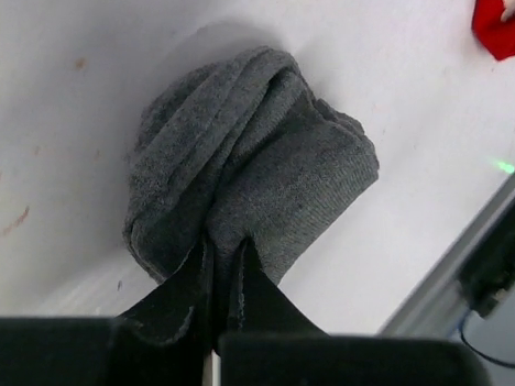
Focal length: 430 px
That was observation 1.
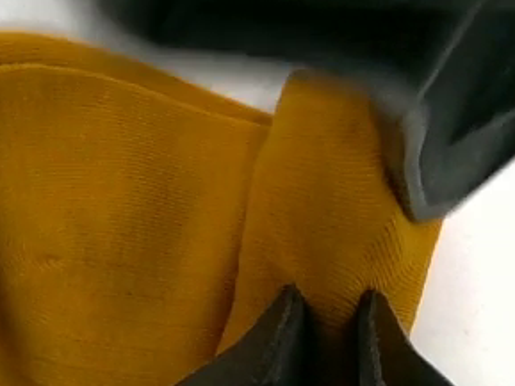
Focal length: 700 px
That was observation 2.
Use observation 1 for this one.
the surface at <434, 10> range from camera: 194 mm
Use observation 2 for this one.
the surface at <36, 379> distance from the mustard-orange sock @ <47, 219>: 34 mm
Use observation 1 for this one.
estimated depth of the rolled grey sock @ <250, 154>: 146 mm
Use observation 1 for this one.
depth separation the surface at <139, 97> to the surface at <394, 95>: 65 mm
